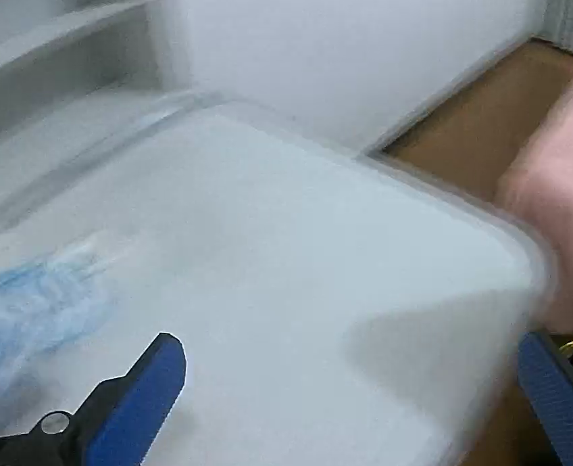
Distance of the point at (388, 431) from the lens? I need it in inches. 7.7 inches
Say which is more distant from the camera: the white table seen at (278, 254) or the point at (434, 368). the white table seen at (278, 254)
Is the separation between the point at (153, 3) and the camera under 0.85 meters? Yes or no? yes
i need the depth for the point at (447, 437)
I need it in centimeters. 18.7 centimeters
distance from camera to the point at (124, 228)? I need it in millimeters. 321 millimeters
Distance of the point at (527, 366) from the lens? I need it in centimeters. 9.4 centimeters
